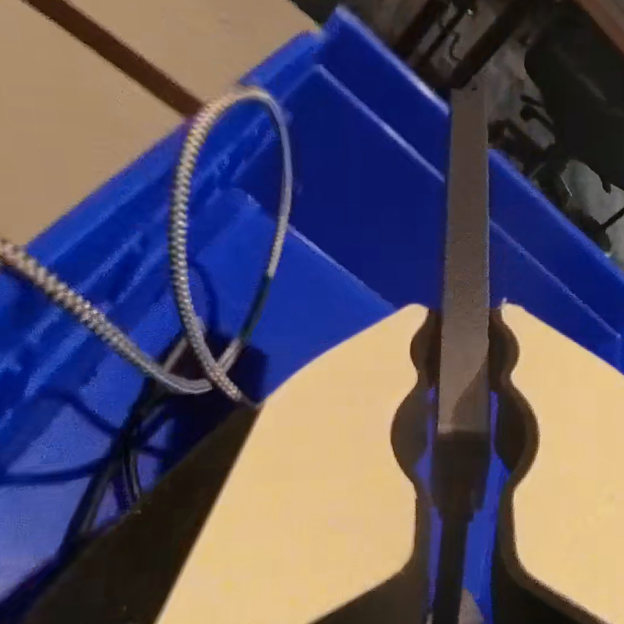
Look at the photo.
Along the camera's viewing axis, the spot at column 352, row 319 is 319 mm out.
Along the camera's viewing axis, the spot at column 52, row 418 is 222 mm out.
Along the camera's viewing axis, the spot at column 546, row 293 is 301 mm out.
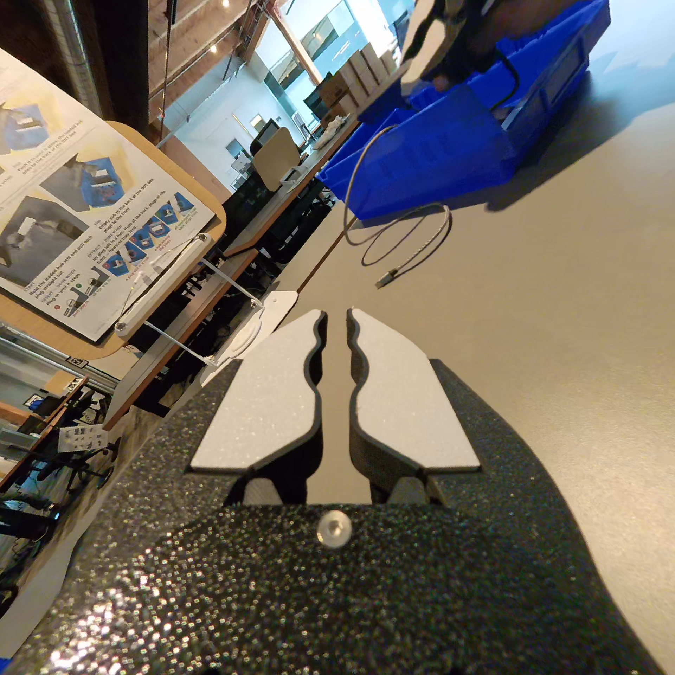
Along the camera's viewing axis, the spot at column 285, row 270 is 635 mm out.
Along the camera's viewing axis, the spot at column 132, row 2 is 2455 mm out.
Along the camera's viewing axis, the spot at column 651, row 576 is 96 mm out.
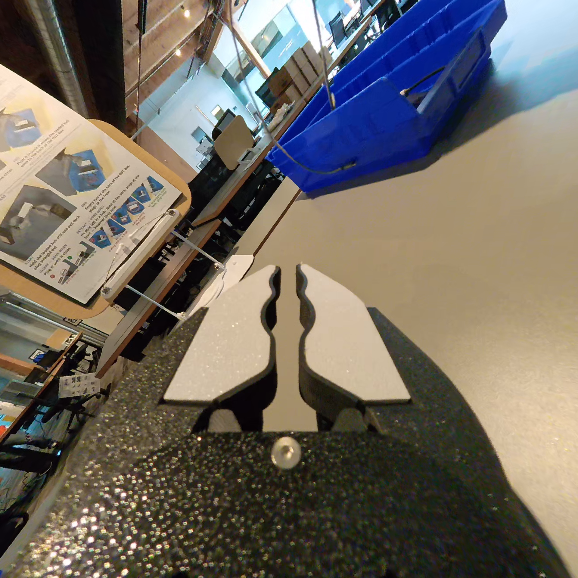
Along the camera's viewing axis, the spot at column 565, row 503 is 93 mm out.
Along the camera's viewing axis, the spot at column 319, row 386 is 69 mm out.
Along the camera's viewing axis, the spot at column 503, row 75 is 279 mm out.
